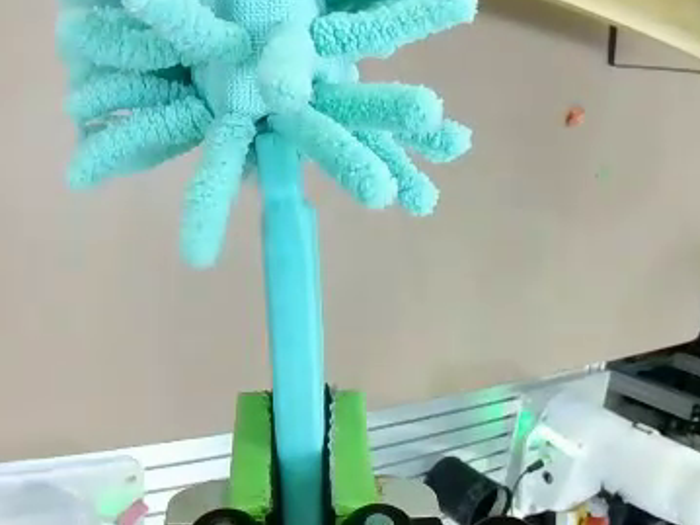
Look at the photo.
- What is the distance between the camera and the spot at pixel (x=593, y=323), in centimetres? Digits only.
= 87.5
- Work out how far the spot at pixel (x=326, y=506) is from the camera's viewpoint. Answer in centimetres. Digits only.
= 12.6
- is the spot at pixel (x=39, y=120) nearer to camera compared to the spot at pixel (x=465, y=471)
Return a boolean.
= True
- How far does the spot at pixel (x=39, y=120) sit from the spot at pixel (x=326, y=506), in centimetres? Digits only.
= 40.6
